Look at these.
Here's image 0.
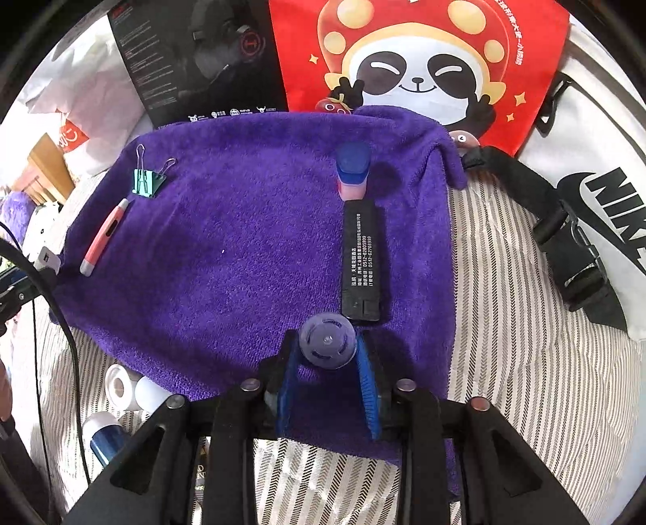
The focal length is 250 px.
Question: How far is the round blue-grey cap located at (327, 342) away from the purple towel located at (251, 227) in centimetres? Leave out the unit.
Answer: 9.7

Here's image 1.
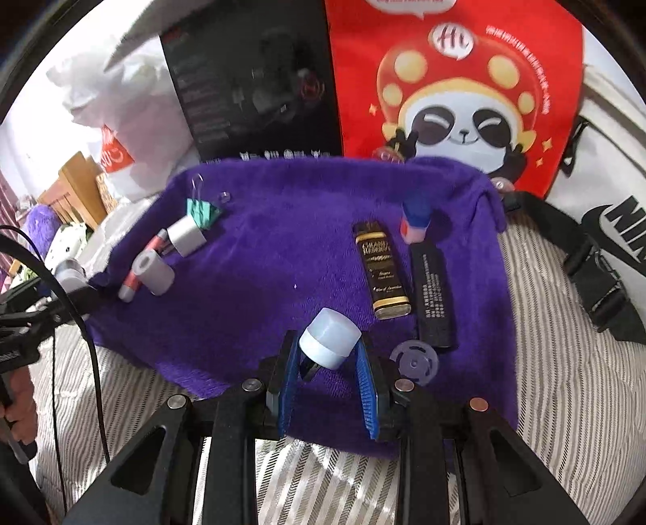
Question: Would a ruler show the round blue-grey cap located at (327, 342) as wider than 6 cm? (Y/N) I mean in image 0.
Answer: N

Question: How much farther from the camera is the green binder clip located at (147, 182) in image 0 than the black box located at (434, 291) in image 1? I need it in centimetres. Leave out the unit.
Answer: 3.9

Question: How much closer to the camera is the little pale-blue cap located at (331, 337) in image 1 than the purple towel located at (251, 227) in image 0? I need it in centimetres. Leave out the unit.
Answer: 6.1

